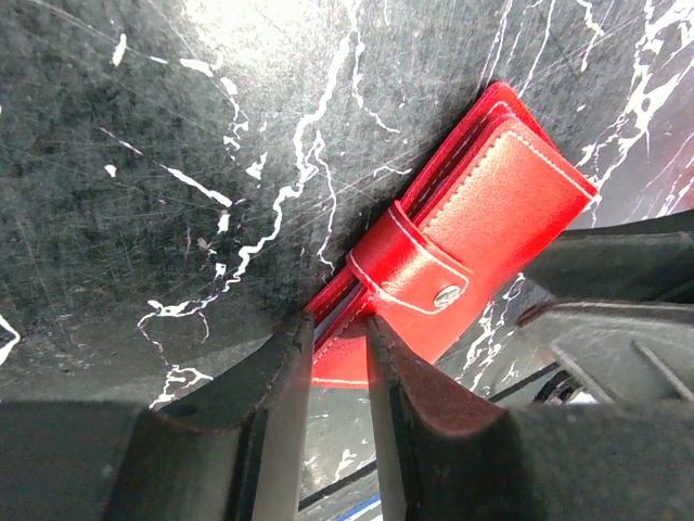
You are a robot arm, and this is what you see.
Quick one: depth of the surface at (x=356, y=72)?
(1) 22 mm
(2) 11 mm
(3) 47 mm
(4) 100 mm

(4)

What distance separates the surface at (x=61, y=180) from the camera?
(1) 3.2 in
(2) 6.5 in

(1)

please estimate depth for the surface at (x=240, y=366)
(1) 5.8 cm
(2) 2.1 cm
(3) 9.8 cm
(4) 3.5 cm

(3)

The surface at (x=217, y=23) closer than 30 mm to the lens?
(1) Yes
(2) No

(2)

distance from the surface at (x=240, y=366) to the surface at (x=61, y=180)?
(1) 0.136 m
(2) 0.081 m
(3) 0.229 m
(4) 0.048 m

(4)

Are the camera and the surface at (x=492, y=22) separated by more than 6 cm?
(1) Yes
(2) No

(1)

